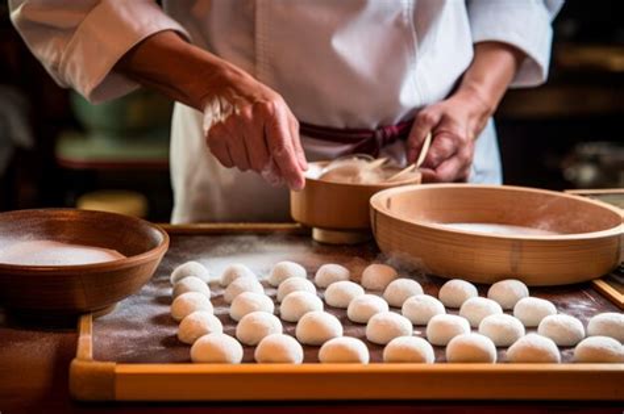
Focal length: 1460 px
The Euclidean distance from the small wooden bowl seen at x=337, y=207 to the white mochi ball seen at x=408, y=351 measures 0.39 m.
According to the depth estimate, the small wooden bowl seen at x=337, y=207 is 1.63 m from the camera.
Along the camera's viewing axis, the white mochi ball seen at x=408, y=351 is 1.27 m out.
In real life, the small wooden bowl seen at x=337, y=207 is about 0.15 m long.
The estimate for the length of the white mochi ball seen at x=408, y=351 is 0.04 m.
